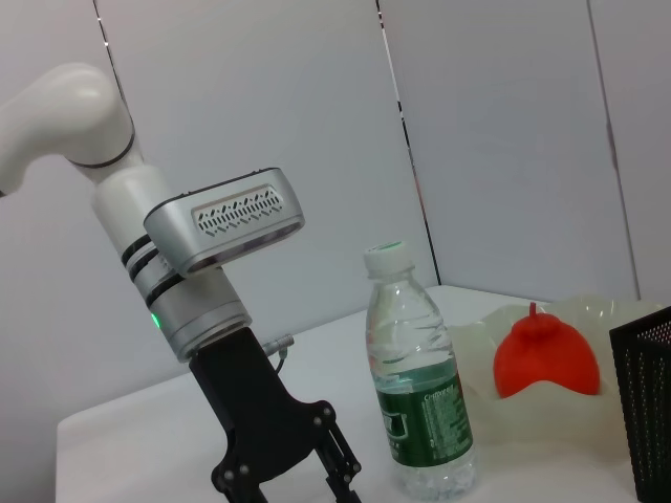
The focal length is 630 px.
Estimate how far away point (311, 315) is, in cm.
97.5
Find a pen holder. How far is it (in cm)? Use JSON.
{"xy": [645, 408], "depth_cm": 36.1}
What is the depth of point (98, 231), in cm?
85.0
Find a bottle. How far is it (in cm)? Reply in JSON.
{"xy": [420, 408], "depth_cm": 42.0}
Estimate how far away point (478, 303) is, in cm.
89.0
